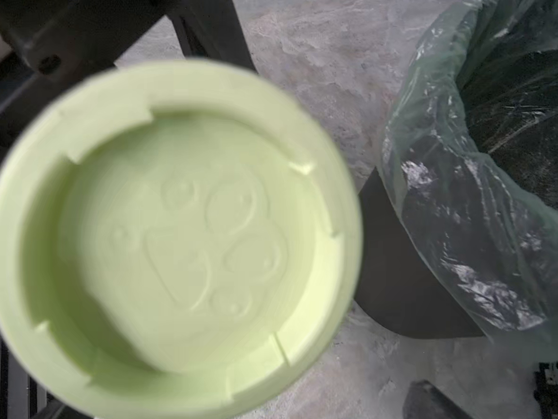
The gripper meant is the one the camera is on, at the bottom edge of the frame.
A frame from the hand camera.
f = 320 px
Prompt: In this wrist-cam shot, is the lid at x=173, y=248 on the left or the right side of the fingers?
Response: left

